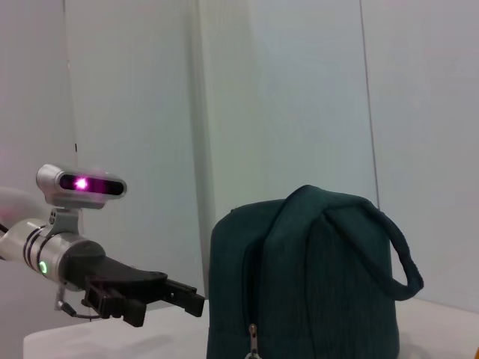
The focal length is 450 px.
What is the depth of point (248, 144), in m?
1.139
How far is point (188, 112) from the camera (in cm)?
144.6
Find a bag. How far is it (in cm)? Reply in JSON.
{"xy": [300, 265], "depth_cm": 37.6}
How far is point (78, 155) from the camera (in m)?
1.366
